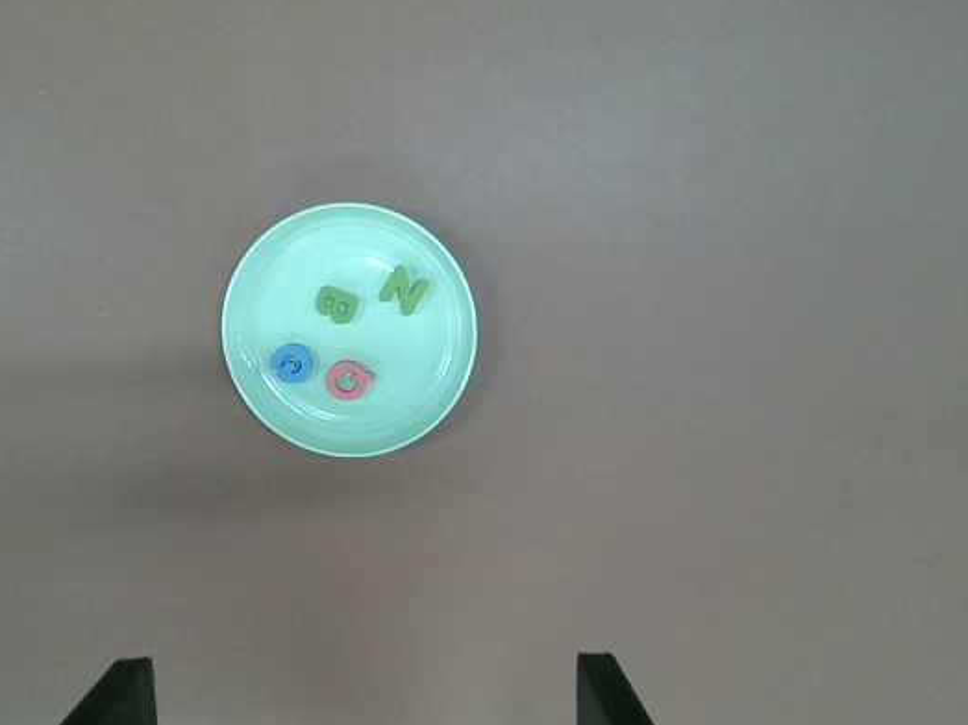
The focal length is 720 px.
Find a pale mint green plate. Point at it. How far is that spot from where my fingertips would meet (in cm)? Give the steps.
Where the fingertips would meet: at (366, 668), depth ≈ 16.4 cm
Pale mint green plate: at (348, 283), depth ≈ 56.8 cm
Forward = object depth − fingertip depth = 56.8 − 16.4 = 40.4 cm
Right of the fingertips ≈ -4.0 cm
Down from the fingertips ≈ -15.8 cm
Total distance = √(forward² + right² + down²) = √(40.4² + (-4.0)² + (-15.8)²) = 43.6 cm
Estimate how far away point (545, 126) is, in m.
0.540
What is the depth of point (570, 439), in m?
0.595
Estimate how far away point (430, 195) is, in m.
0.554
